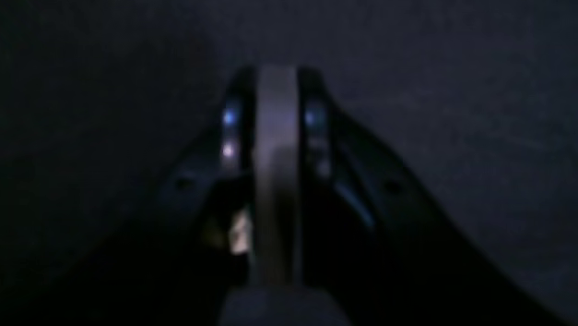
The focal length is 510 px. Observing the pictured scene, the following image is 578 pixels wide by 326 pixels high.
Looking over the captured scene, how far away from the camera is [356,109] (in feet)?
0.642

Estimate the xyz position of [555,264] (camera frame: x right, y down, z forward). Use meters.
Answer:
(0.105, 0.040, 0.201)

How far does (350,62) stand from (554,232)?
0.104 metres

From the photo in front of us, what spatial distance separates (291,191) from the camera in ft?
0.297

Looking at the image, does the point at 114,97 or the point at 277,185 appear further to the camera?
the point at 114,97

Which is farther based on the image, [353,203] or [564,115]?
[564,115]

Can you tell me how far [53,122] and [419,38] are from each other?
149 millimetres

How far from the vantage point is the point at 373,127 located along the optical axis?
19.6 cm

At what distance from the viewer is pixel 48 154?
20.6 centimetres

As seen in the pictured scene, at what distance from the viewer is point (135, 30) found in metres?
0.196

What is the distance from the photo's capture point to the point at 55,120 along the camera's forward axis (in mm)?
204

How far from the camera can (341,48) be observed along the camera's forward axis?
192 mm

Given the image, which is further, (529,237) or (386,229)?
(529,237)

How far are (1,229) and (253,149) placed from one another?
17.1 cm

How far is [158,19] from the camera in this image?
195 mm

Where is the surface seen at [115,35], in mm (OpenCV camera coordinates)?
(-68, -50, 197)

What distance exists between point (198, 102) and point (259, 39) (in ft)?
0.113

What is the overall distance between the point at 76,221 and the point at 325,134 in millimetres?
156

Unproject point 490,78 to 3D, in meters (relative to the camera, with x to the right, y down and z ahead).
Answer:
(0.076, -0.032, 0.190)

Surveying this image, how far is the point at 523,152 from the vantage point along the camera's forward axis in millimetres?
194

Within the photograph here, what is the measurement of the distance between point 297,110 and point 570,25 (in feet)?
0.471
